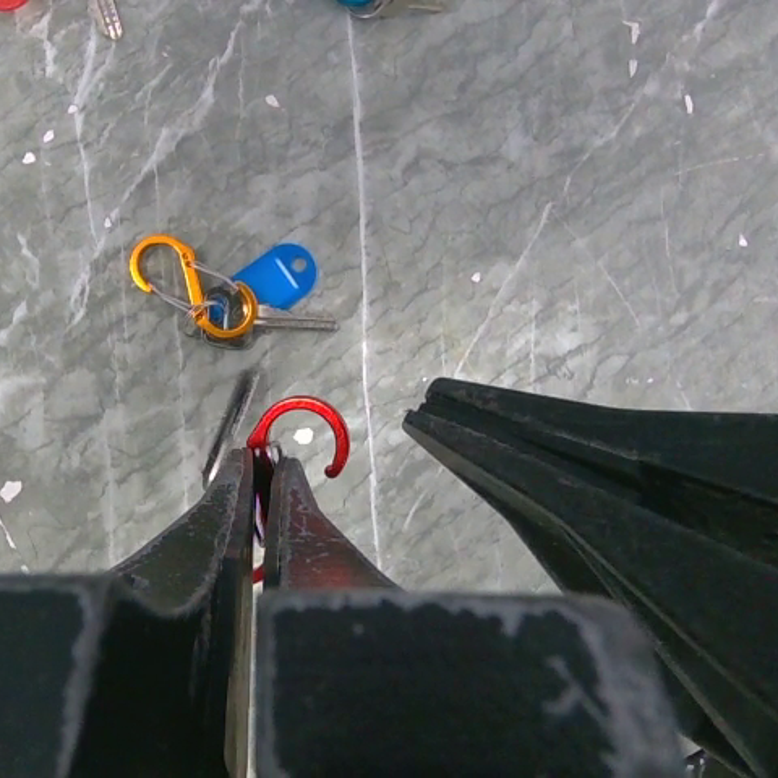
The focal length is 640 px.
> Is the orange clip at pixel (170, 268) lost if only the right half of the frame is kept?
Yes.
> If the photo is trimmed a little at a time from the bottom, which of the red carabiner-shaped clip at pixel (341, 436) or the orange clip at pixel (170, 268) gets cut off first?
The red carabiner-shaped clip.
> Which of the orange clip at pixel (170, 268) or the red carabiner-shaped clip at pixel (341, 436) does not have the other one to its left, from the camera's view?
The orange clip.
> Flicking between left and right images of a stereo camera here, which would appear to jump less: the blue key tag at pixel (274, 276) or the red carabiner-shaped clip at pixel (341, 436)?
The blue key tag.
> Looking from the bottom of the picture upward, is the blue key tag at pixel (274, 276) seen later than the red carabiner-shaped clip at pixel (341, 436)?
Yes.
